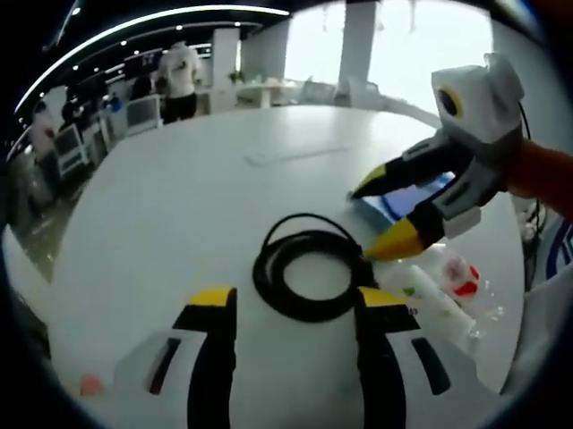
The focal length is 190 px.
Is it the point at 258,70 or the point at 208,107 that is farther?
the point at 258,70

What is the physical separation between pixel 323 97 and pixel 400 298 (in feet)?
9.334

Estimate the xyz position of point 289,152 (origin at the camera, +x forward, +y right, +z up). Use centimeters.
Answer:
(40.8, -1.0, 12.8)

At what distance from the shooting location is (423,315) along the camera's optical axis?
0.307 ft

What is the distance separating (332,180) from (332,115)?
64.4 cm

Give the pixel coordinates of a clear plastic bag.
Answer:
[448,286]

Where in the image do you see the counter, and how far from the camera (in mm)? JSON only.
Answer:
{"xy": [179, 206], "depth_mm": 244}

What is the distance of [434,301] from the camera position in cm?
9.9

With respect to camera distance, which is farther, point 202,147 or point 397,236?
point 202,147

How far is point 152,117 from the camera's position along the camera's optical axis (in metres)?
1.466

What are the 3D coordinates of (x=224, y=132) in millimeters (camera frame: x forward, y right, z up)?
(509, -210, 232)

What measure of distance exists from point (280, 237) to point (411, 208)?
208 millimetres

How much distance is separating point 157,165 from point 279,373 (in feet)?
1.457

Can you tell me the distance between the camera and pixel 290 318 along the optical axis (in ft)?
0.473

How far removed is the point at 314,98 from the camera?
7.855 feet

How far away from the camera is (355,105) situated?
48.10 inches

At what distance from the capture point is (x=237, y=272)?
0.176 m

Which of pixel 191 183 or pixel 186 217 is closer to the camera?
pixel 186 217

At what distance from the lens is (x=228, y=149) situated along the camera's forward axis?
0.406m

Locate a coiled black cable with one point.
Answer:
[309,273]
